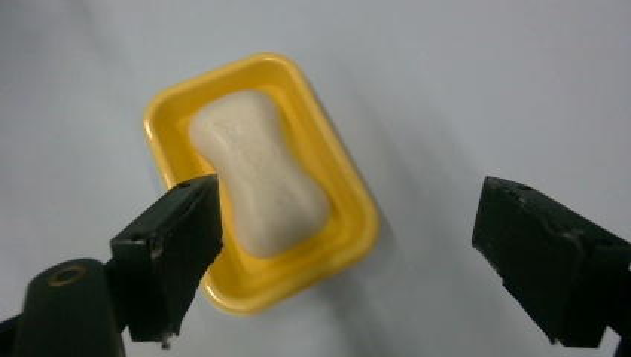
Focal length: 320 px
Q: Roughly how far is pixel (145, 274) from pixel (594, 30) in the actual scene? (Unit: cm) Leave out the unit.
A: 34.6
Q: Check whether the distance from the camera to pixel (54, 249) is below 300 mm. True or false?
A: true
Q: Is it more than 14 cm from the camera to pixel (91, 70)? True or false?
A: true
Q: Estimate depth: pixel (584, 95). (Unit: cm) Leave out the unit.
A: 23.6
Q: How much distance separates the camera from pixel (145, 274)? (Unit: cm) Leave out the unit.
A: 6.4
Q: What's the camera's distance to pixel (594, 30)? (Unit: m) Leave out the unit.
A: 0.254
